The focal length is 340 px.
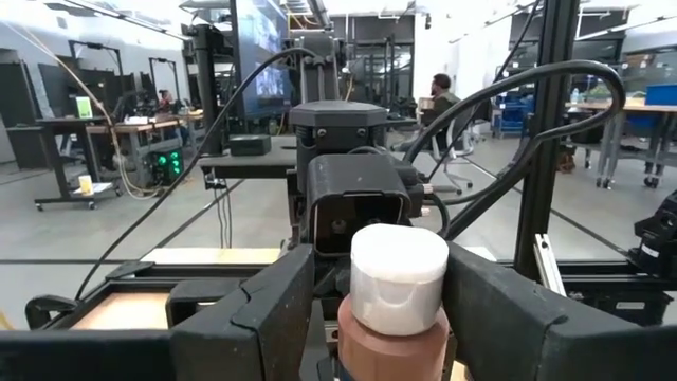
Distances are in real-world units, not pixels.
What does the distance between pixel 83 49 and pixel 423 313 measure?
18.534 ft

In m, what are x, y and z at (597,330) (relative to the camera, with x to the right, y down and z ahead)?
(0.042, 0.022, 0.055)

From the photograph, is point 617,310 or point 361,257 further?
point 617,310

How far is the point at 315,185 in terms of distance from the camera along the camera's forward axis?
6.60 inches

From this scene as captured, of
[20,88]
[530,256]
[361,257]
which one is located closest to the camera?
[361,257]

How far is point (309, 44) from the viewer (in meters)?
0.38

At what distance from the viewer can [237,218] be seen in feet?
9.76

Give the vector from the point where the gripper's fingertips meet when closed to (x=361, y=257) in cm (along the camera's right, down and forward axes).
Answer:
(-0.5, -0.2, -1.7)

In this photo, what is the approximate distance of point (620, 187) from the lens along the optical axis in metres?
4.14

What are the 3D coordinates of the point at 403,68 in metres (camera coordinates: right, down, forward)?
(0.999, -2.024, 5.499)

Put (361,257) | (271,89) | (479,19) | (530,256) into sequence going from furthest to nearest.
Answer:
1. (479,19)
2. (271,89)
3. (530,256)
4. (361,257)

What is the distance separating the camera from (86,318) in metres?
0.53

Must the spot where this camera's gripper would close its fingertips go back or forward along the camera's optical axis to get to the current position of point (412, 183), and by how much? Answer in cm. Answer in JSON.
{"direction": "forward", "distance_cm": 7.7}

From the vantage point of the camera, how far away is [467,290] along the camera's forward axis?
85 millimetres

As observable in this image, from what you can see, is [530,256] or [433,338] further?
[530,256]

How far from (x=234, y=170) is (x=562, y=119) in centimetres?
84.9

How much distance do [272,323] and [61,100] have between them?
4.41 meters

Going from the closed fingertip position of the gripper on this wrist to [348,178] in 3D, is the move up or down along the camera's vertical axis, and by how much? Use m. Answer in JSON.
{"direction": "up", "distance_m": 0.027}

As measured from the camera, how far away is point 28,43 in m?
3.99

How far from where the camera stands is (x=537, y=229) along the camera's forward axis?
0.56 m

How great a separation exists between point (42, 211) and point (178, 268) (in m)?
3.85

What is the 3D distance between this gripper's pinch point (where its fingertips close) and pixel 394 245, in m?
0.01

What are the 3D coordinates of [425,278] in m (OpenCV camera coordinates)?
(0.022, 0.022, 0.088)

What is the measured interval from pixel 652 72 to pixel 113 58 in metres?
7.46

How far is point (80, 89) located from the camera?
3498 millimetres

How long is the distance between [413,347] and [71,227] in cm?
378.9

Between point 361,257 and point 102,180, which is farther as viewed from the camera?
point 102,180
